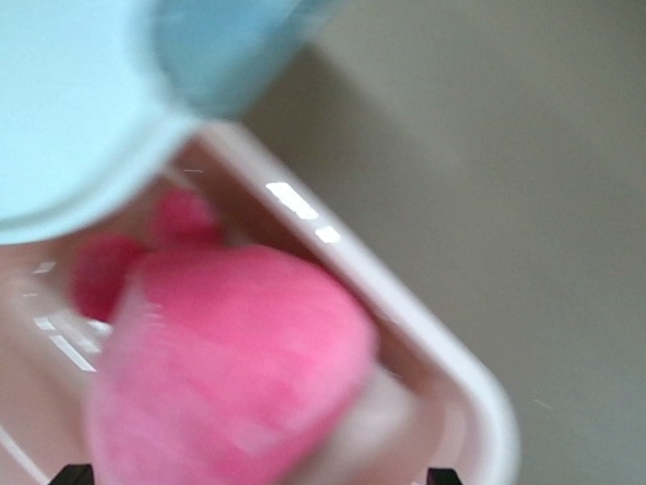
- the surface at (266, 465) distance from the surface at (487, 127): 0.301 metres
- range the surface at (186, 427) to the surface at (138, 217): 0.205 metres
- distance camera to the surface at (487, 127): 0.436 metres
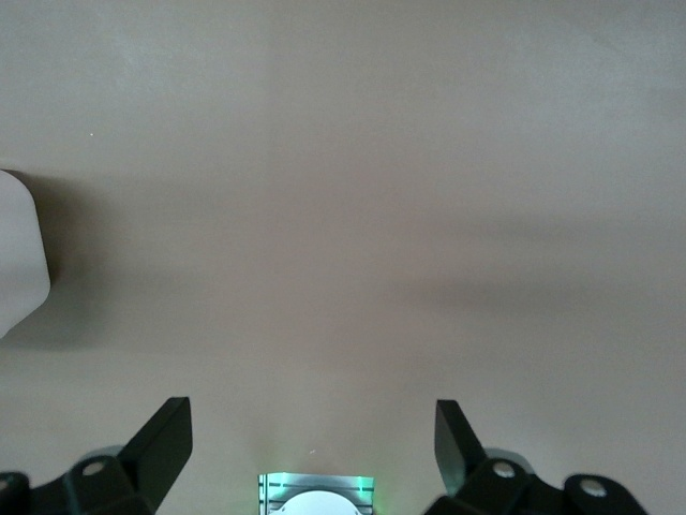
- the surface at (545, 79) distance from the surface at (303, 310): 0.431 metres
- range the surface at (56, 413) to the surface at (43, 307): 0.187 metres
- distance camera to the surface at (43, 307): 0.594 metres
